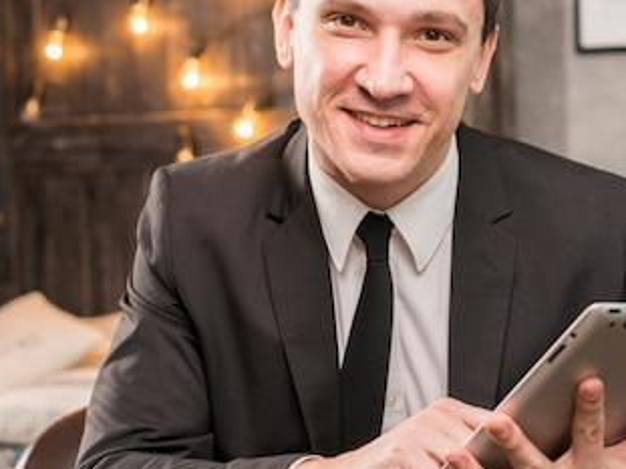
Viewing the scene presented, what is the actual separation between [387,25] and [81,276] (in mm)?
3204

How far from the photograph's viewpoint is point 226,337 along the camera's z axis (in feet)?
6.21

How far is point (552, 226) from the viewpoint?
6.26 feet

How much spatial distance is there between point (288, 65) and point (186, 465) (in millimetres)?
566

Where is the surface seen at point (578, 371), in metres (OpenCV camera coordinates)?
(0.23, 0.12, 1.40)

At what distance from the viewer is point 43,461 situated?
204cm

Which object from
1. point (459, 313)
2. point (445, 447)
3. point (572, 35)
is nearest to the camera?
point (445, 447)

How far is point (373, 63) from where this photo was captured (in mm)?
1813

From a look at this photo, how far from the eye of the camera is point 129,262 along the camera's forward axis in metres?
4.85

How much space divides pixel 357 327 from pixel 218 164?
31 cm

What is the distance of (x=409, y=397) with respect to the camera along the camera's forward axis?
1875 mm

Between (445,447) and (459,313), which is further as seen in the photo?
(459,313)

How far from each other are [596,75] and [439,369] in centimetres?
258

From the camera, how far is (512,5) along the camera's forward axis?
4364mm

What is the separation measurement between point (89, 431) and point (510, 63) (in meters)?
2.66

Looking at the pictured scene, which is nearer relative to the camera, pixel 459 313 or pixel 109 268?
pixel 459 313

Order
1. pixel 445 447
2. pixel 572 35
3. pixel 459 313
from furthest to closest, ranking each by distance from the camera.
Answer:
pixel 572 35, pixel 459 313, pixel 445 447

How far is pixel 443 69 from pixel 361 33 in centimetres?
10

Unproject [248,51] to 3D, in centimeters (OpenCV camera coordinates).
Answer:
(-19, -54, 467)

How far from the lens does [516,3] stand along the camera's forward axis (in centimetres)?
437

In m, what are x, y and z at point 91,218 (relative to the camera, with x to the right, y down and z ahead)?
(-0.68, -0.05, 4.88)

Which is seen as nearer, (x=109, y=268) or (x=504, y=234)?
(x=504, y=234)

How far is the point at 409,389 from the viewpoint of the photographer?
188 centimetres
